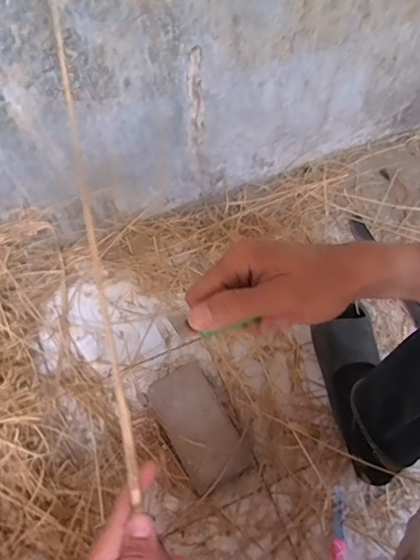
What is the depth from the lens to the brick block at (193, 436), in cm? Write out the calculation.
Edges: (167, 373), (229, 481)
Real size across the line of sight ≈ 22.0 cm
Apparent size = √((229 - 167)² + (481 - 373)²) = 125 px
Focal length ≈ 450 px
Depth = focal length × real size / apparent size = 450 × 22.0 / 125 = 79.2 cm
